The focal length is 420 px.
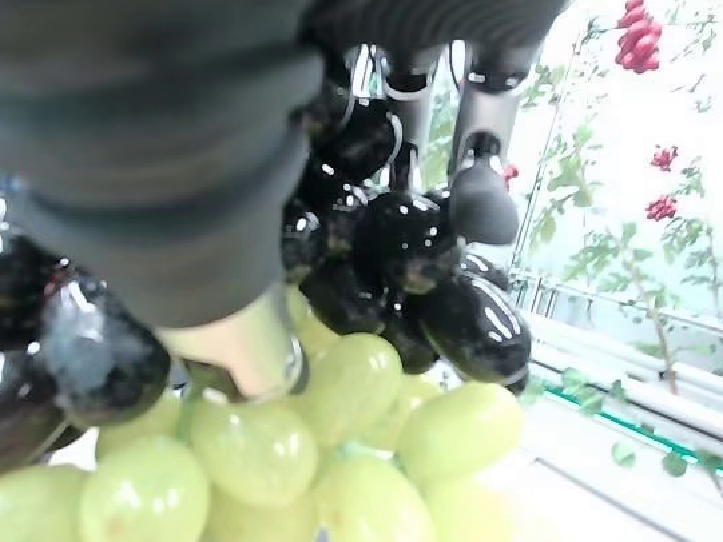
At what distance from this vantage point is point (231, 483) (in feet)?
0.28

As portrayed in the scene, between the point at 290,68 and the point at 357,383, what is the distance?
0.277 ft

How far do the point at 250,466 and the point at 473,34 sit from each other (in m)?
0.10

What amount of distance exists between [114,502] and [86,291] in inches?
1.75

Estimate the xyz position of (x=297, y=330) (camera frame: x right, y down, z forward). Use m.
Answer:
(-0.020, 0.019, 0.132)

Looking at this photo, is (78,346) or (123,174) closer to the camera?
(123,174)

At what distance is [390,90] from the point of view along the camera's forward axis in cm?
12.7

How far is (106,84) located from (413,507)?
0.10 m

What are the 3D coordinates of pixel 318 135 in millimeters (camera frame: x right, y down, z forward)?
(-13, -42, 132)

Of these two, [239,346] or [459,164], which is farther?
[459,164]

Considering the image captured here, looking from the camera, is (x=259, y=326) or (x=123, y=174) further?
(x=259, y=326)

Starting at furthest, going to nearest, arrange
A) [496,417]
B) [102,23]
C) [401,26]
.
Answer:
[496,417], [401,26], [102,23]

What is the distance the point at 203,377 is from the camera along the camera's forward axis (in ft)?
0.29

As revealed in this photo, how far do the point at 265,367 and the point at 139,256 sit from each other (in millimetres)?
42

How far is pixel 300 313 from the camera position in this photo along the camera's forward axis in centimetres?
13.2

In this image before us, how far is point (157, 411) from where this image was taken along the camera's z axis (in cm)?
10.7

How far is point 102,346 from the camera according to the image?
0.08 metres

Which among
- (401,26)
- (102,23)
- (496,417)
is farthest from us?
(496,417)

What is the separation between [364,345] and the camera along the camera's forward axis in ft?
0.40

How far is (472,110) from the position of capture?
11.7cm

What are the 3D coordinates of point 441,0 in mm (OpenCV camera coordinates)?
(13, -44, 70)

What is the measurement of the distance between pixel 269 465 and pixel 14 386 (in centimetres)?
5.7

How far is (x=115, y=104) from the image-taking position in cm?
4.4
